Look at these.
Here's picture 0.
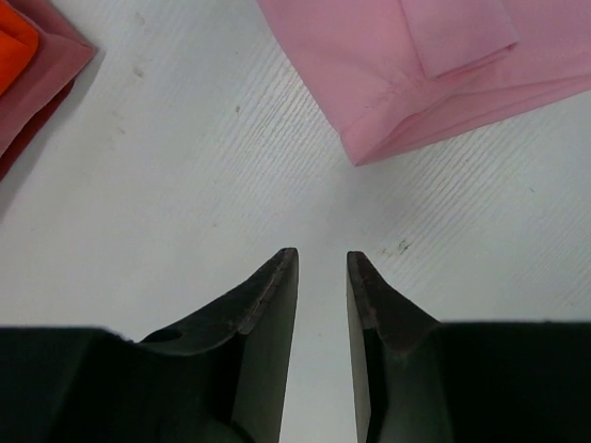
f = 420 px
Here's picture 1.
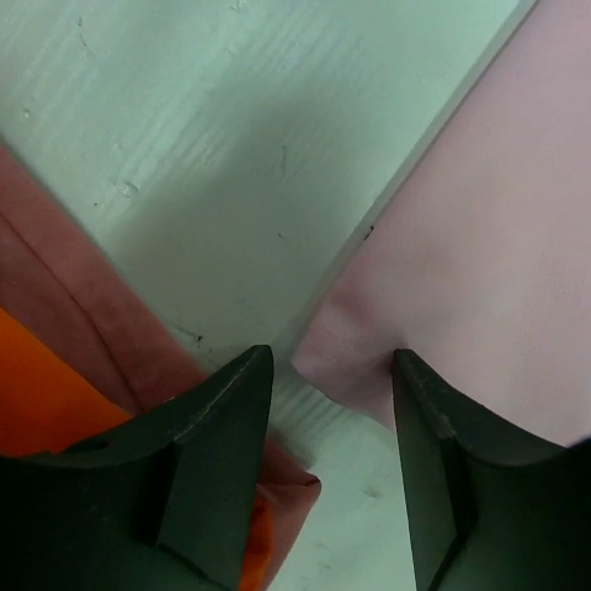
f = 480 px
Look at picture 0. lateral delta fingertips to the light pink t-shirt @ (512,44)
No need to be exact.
My estimate is 0.10 m to the right.
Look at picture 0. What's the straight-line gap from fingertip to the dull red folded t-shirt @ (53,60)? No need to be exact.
Approximately 0.19 m.
